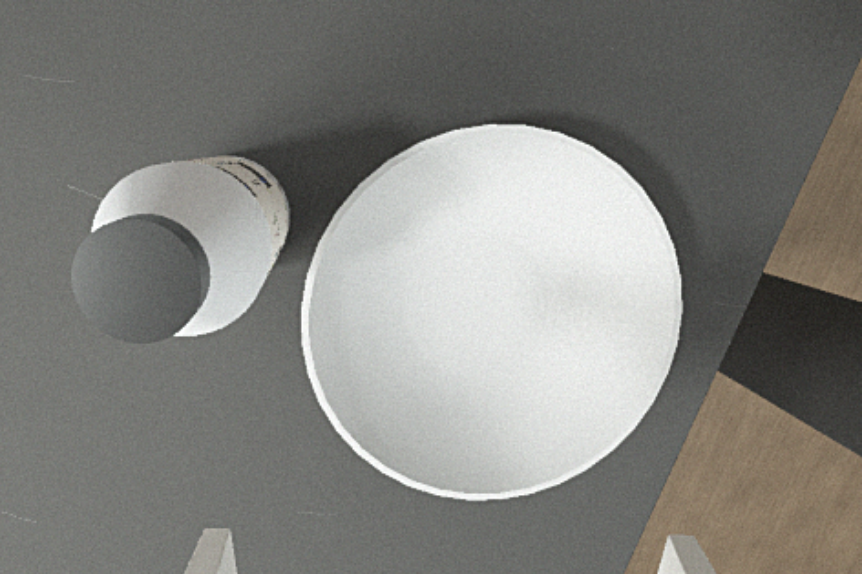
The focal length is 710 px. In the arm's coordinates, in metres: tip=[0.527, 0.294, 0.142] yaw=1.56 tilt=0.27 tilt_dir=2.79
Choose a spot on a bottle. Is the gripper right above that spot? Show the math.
Bottle: at (165, 262)
Where the gripper would land: (383, 324)
Error right in the image ≈ -0.062 m
Error up in the image ≈ 0.055 m
Image right, in the arm's axes = (cos(yaw), sin(yaw)) = (cos(1.56), sin(1.56)) = (0.011, 1.000)
Image up, in the arm's axes = (-sin(yaw), cos(yaw)) = (-1.000, 0.011)
Move = error right × image right + error up × image up = -0.062 × (0.011, 1.000) + 0.055 × (-1.000, 0.011) = (-0.056, -0.061) m
New position = tip + move = (0.527, 0.294) + (-0.056, -0.061) = (0.471, 0.233) m
Length of the move = √((-0.056)² + (-0.061)²) = 0.083 m
Lined up (within 0.02 m)? 0.083 ≥ 0.02, so no
